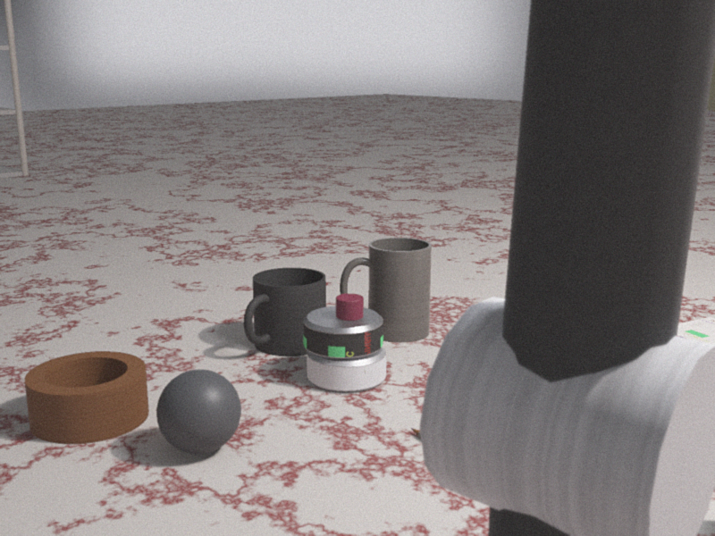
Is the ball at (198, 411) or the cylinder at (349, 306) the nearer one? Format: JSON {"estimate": "ball"}
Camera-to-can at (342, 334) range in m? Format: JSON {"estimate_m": 0.824}
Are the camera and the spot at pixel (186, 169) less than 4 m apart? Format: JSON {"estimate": true}
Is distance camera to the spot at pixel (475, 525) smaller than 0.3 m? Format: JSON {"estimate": false}
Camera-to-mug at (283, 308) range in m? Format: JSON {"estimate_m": 0.928}
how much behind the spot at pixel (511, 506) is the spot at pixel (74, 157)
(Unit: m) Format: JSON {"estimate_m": 2.396}
